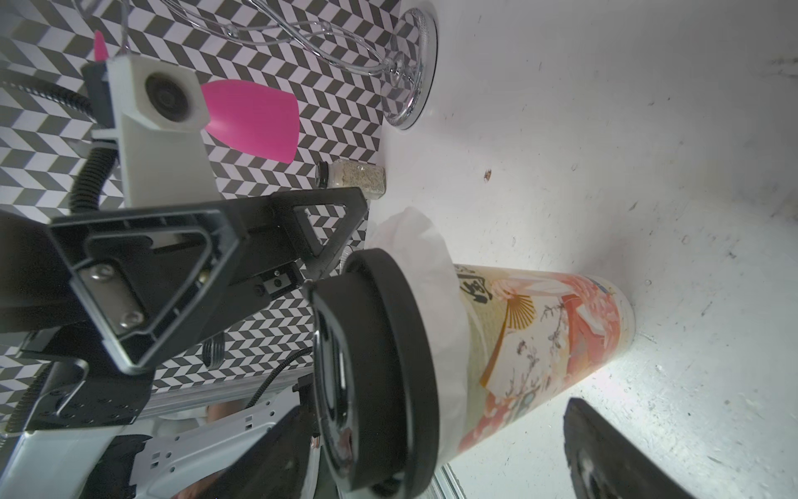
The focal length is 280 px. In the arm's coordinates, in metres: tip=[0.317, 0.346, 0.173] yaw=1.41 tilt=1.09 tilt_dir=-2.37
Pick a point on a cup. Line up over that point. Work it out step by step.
Cup: at (540, 337)
Where the gripper would land: (602, 359)
Offset right in the image ≈ 0.014 m (as if seen from straight overhead; perspective puts the point's pixel left of the landing spot)
Offset up in the image ≈ 0.021 m
Image right, in the arm's axes = (cos(yaw), sin(yaw)) = (cos(1.41), sin(1.41)) = (0.160, 0.987)
Image up, in the arm's axes = (-sin(yaw), cos(yaw)) = (-0.987, 0.160)
Move = offset right · image right + offset up · image up = 0.014 · (0.160, 0.987) + 0.021 · (-0.987, 0.160) = (-0.018, 0.017) m
New position = tip + move = (0.317, 0.346) + (-0.018, 0.017) = (0.299, 0.363) m
Length of the move = √((-0.018)² + 0.017²) = 0.025 m
Lined up to begin with (within 0.02 m)? 0.025 ≥ 0.02, so no
